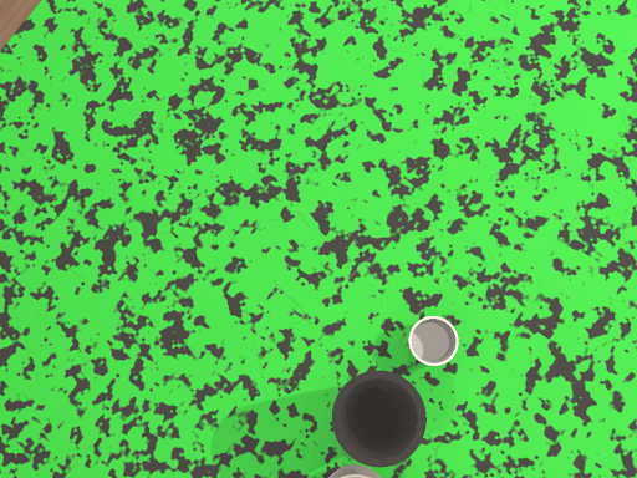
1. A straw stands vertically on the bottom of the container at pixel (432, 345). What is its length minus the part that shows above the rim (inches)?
0.8 in.
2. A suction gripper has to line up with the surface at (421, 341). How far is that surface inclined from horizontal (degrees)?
0°.
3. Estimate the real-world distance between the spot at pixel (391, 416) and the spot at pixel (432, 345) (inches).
2.0 in.
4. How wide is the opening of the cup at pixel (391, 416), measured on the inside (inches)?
1.6 in.
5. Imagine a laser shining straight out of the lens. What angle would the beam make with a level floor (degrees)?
80°.
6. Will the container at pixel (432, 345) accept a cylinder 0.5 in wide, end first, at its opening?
Yes.
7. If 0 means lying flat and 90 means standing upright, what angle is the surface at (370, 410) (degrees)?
0°.
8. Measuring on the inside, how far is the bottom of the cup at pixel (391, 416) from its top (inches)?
2.8 in.
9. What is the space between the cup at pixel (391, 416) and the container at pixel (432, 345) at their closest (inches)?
0.8 in.
